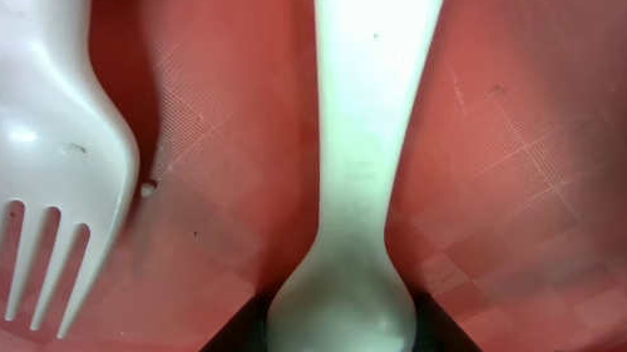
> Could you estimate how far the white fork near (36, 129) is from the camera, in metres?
0.067 m
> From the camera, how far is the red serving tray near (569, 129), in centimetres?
6.4 cm
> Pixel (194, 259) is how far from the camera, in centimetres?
8.9 cm
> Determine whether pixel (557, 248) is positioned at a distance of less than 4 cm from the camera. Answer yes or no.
no
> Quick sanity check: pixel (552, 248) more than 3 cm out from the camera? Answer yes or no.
yes
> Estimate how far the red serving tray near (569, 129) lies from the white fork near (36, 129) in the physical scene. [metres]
0.087 m
